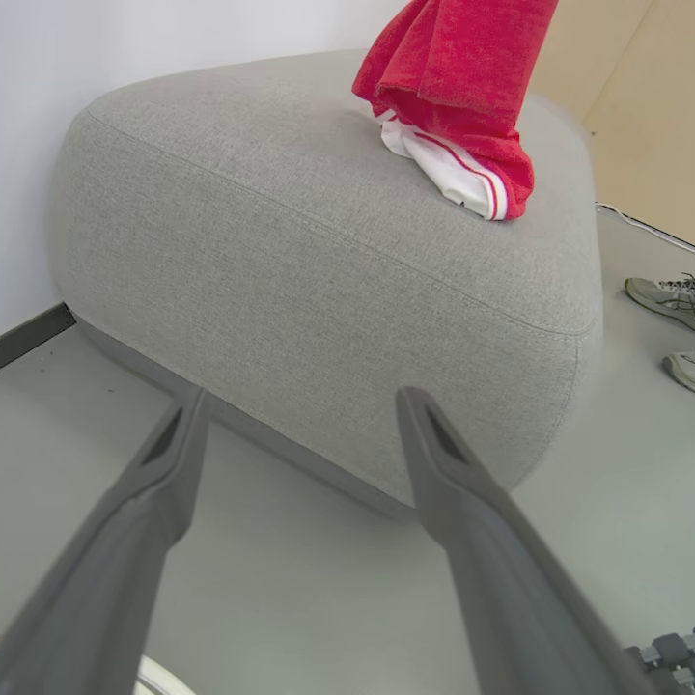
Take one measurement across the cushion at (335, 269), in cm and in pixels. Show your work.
Real size ≈ 50.5 cm
Opposite edges: (49, 193), (601, 341)
Size in the image = √((601 − 49)² + (341 − 193)²) = 571 px
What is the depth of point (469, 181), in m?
0.390
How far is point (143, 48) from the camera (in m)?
0.521
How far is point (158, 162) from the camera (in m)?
0.399
